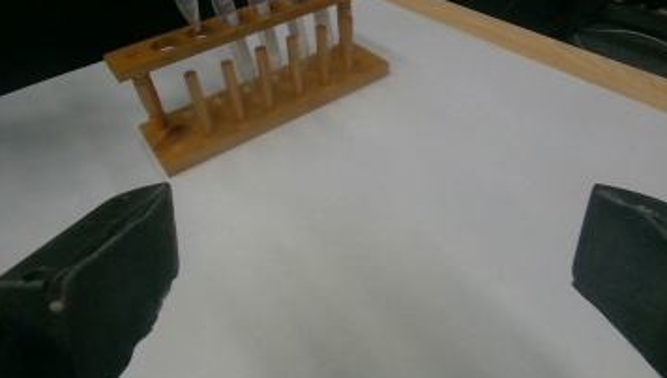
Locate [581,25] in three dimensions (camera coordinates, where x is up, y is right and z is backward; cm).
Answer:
(64.2, 97.2, -156.5)

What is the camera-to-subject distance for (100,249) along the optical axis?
61 mm

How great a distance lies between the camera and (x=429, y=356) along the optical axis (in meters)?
0.23

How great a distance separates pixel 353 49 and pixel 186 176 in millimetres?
198

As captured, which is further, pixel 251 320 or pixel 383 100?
pixel 383 100

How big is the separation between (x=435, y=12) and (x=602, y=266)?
552 millimetres

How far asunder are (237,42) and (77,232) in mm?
311

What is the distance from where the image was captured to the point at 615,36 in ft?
5.32

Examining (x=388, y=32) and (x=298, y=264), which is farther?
(x=388, y=32)

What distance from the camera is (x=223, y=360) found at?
0.752 feet

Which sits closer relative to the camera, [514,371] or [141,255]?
[141,255]

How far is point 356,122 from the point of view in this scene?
370mm

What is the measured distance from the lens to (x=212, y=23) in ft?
1.10

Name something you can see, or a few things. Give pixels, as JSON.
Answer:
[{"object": "rack", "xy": [246, 83]}]

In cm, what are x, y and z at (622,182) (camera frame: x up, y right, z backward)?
(0.5, 21.6, -30.2)

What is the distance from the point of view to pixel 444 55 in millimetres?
442

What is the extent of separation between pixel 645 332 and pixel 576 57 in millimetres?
482

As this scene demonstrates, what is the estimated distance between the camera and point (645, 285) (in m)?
0.07
